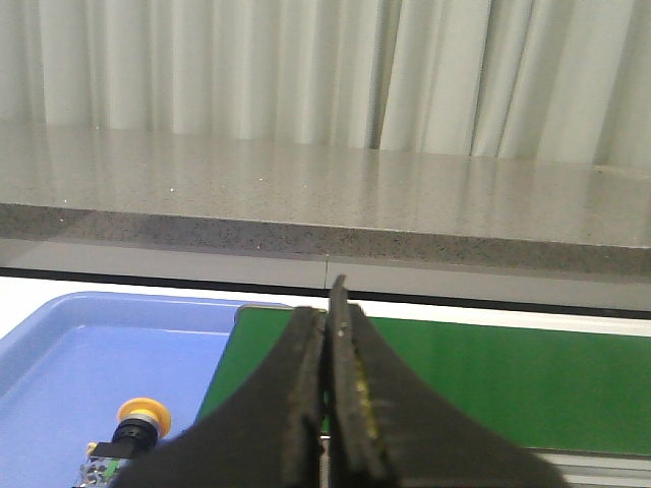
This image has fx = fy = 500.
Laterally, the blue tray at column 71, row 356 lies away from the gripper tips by 226 mm to the left.
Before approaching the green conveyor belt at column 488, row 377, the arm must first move 119 mm to the right and 157 mm down.
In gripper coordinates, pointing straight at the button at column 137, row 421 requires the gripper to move down.
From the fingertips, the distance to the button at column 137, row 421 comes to 286 mm.
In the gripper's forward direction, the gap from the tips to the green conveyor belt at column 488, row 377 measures 200 mm.
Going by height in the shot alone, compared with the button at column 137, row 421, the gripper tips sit higher.
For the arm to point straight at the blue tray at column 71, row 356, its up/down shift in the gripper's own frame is 202 mm down.
